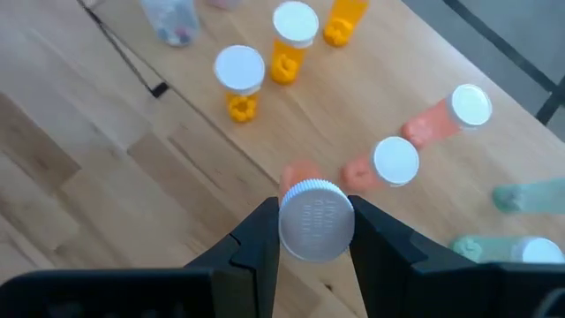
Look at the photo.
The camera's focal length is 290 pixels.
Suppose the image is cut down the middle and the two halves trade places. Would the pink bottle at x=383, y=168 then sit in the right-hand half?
No
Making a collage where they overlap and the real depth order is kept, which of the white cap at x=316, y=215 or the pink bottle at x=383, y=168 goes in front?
The white cap
